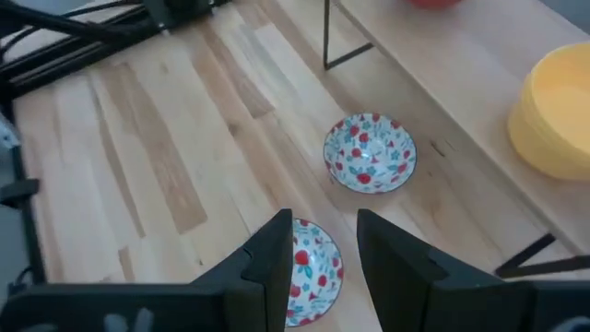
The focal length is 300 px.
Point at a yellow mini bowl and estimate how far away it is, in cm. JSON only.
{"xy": [537, 134], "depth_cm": 23.9}
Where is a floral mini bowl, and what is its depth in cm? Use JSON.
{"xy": [370, 148], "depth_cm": 44.2}
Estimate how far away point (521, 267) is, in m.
0.37
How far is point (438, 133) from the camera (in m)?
0.46
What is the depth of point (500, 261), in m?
0.38
